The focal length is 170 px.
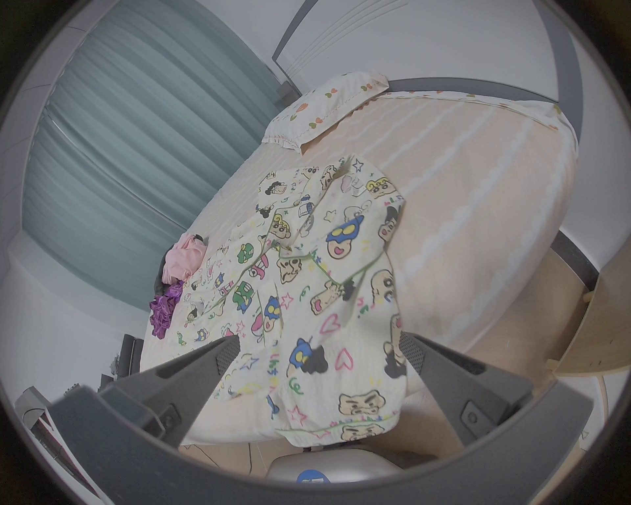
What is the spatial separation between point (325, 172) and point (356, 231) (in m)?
0.158

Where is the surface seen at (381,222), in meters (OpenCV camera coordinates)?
(0.072, -0.034, 0.176)

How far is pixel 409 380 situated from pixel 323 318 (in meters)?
0.099

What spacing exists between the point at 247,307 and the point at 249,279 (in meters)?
0.048

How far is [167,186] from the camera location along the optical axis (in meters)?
1.189

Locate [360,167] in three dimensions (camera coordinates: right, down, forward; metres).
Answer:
(0.074, -0.139, 0.255)

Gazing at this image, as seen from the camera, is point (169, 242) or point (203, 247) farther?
point (169, 242)

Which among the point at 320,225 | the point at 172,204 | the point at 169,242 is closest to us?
the point at 320,225

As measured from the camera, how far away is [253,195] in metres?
0.542

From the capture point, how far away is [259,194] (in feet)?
1.278

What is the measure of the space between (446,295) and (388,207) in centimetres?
11.1

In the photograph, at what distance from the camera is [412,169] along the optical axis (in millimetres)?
213

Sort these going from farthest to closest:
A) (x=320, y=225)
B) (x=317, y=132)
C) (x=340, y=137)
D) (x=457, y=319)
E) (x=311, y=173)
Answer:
(x=317, y=132)
(x=340, y=137)
(x=311, y=173)
(x=320, y=225)
(x=457, y=319)

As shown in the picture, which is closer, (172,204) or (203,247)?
(203,247)

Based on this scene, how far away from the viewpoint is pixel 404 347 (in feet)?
0.272

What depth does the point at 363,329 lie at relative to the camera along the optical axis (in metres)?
0.146

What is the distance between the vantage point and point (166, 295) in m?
0.522

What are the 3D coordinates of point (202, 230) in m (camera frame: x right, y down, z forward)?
(-0.594, -0.118, 0.794)

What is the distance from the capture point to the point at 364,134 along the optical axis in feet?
1.104

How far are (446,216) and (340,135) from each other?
0.379 metres

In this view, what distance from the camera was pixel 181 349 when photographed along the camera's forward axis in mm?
360

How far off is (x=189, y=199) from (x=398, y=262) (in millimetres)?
1836

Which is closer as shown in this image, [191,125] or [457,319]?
[457,319]
